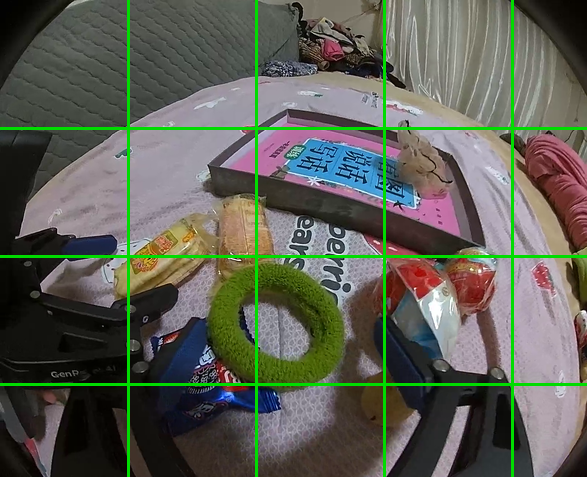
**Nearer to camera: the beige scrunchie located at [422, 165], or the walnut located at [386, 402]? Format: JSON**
{"result": "walnut"}

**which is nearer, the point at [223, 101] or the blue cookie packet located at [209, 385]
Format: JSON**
{"result": "blue cookie packet located at [209, 385]"}

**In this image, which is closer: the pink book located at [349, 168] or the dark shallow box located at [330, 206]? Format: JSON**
{"result": "dark shallow box"}

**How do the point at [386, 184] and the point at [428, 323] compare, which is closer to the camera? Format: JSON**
{"result": "point at [428, 323]"}

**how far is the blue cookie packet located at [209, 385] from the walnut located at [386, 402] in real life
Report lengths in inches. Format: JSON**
{"result_in": 3.5}

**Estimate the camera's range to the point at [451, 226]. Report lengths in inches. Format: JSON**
{"result_in": 8.2}

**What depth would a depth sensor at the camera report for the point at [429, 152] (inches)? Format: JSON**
{"result_in": 9.1}

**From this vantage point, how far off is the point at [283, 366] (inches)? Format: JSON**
{"result_in": 3.9}

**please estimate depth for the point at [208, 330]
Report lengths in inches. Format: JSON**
{"result_in": 4.2}

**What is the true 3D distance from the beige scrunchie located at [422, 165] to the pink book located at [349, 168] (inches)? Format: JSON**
{"result_in": 3.8}

